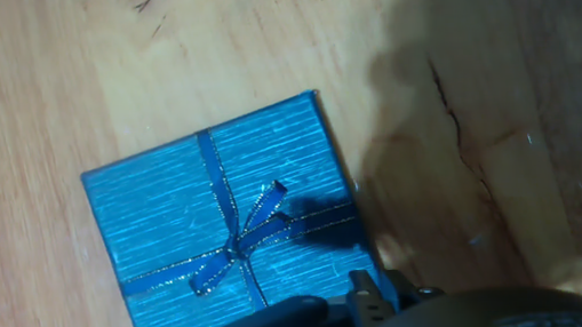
Determine whether point [129, 301] is positioned at a distance of less than 13 centimetres from the camera.
no
Range to point [566, 229]? (in centimeters) Leave out the unit.
34.1
Estimate the camera's range to point [310, 148]. (in centimeters) Leave out the unit.
31.0
